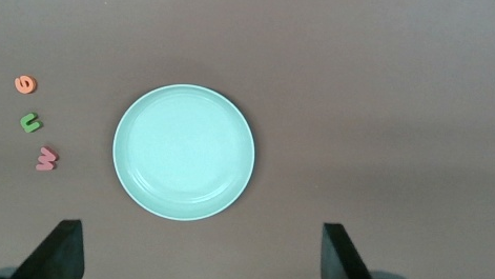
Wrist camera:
Where does the green plate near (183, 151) sit, left or right, with respect to the gripper? left
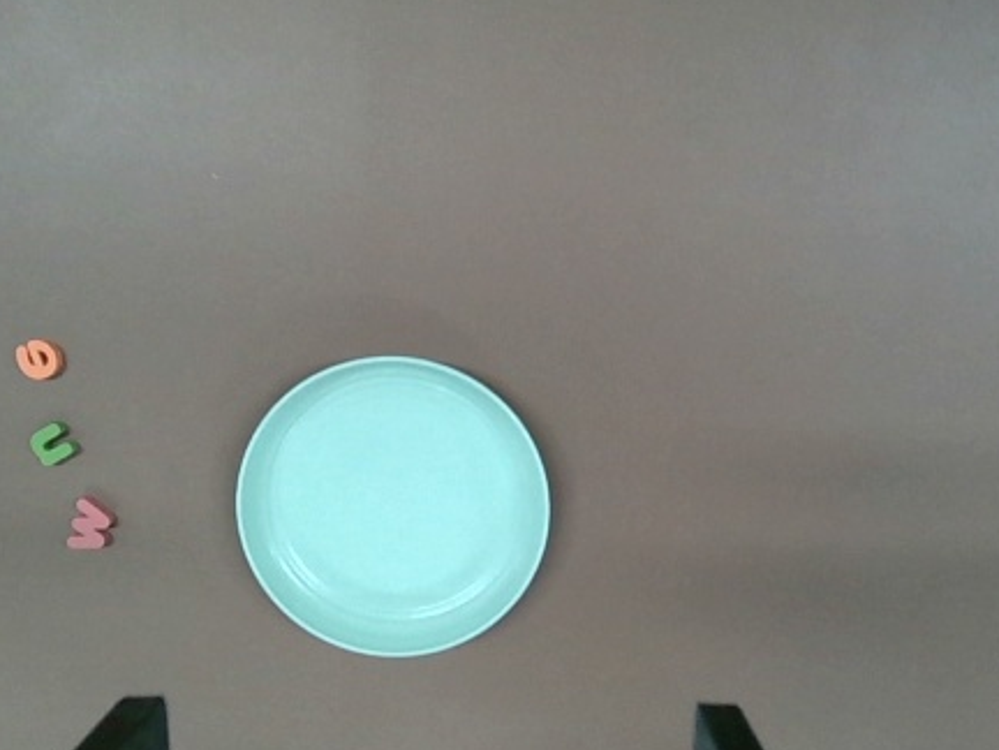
Where does the green plate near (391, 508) sit, left or right, with respect to the gripper? left
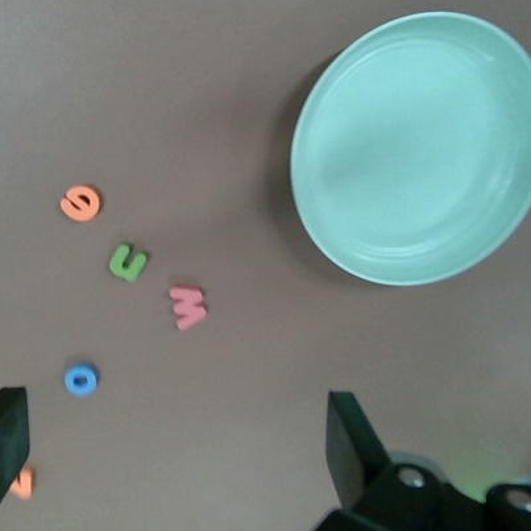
Where does the green plate near (422, 146) sit, left or right, with respect to the gripper? right
